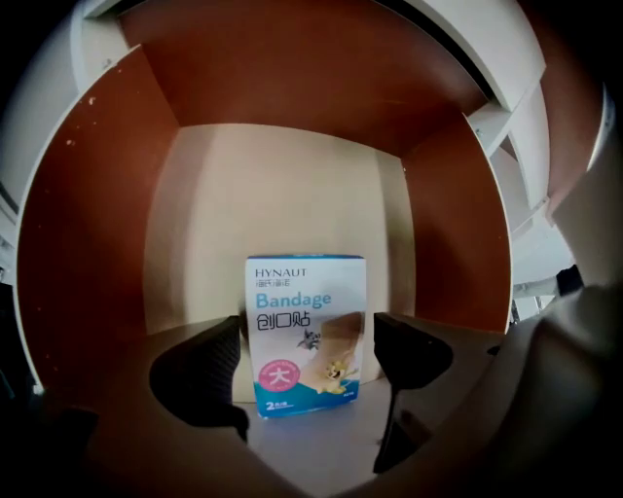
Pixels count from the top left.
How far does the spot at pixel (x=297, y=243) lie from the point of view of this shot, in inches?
Approximately 5in.
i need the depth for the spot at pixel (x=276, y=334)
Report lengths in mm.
Maybe 82mm.
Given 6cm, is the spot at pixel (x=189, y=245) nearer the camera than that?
no
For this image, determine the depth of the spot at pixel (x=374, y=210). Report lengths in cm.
Roughly 15cm from the viewpoint.
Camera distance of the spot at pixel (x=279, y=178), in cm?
It's roughly 12cm from the lens.
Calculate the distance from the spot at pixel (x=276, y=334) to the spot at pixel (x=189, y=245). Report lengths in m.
I get 0.10m.
